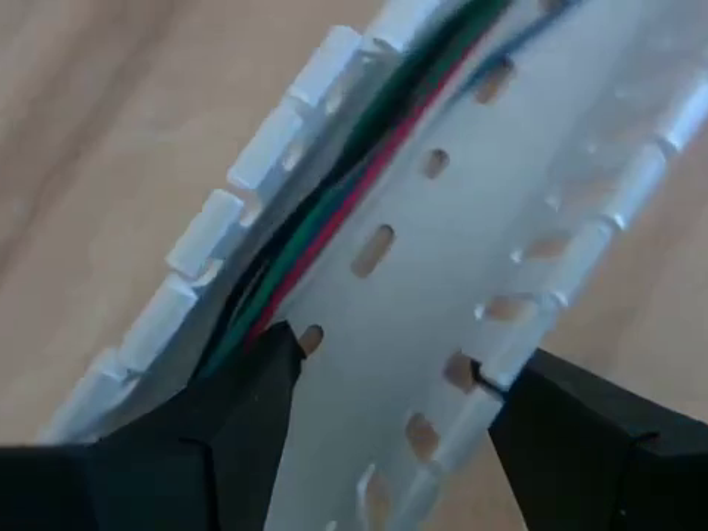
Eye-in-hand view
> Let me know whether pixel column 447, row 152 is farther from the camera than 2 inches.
Yes.
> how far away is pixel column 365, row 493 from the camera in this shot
Roughly 4.3 inches.
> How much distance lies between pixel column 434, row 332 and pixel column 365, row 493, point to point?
Roughly 1.6 inches.
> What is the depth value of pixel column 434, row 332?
Roughly 4.4 inches.
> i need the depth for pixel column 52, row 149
Roughly 4.2 inches.
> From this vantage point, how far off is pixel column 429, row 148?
Roughly 4.4 inches.
